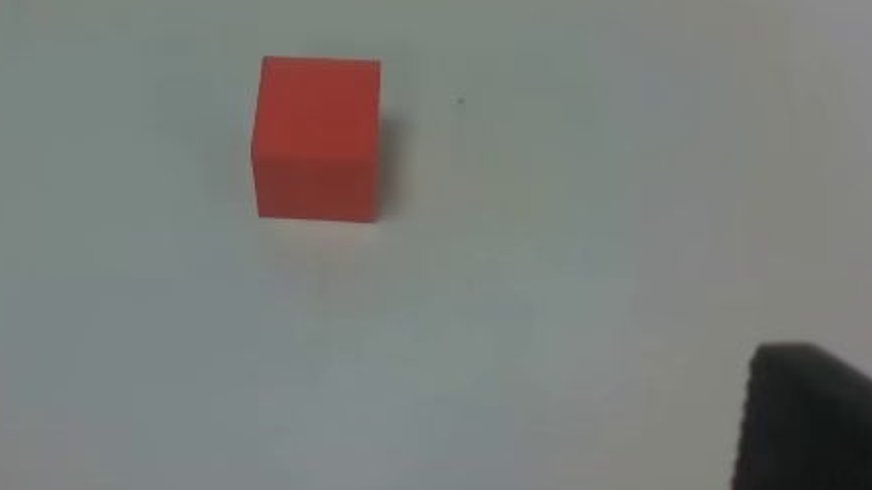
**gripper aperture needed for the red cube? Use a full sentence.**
Edge to edge, the red cube spans 4.0 cm.

